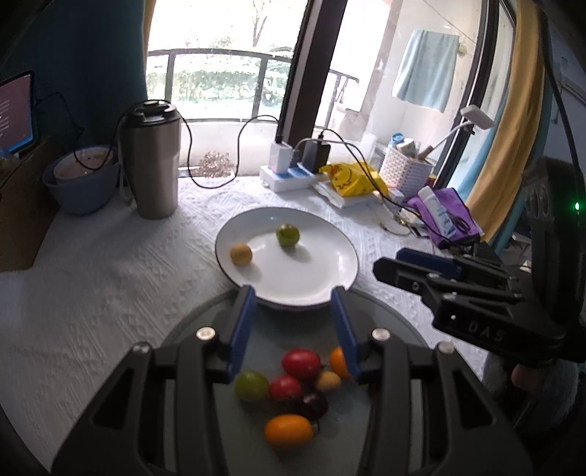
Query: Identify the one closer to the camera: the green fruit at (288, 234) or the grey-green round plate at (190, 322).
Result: the grey-green round plate
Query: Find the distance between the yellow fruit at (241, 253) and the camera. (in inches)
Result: 10.0 inches
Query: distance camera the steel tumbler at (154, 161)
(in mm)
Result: 244 millimetres
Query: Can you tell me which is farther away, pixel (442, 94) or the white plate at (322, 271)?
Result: pixel (442, 94)
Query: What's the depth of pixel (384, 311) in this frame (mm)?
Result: 256 millimetres
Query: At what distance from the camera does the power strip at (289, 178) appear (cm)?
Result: 42.9 centimetres
